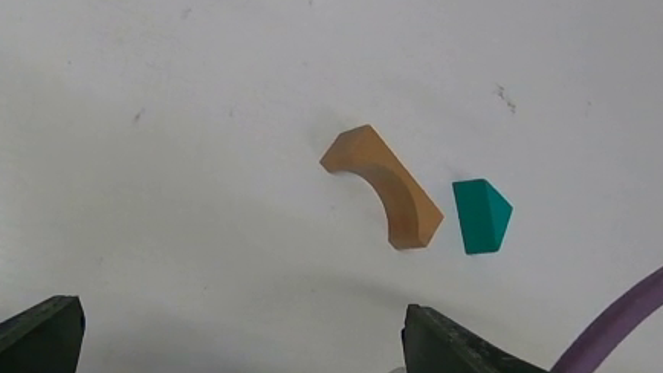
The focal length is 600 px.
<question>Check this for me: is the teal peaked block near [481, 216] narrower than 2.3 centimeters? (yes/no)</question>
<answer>no</answer>
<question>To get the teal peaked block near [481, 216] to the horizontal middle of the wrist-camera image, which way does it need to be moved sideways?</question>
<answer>left</answer>
